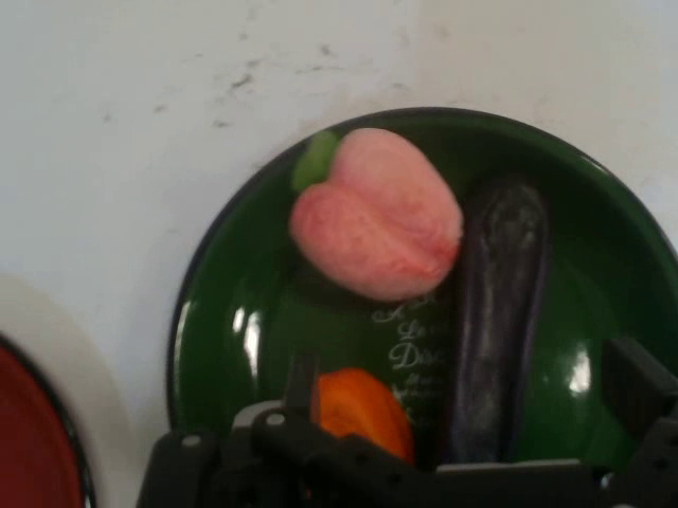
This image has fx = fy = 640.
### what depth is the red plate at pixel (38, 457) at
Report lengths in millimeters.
~309 mm

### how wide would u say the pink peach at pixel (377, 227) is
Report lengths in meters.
~0.063 m

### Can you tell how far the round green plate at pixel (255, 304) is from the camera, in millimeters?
~311 mm

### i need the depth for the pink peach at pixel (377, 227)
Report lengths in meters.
~0.257 m

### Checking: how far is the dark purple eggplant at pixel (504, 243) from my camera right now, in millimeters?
~269 mm

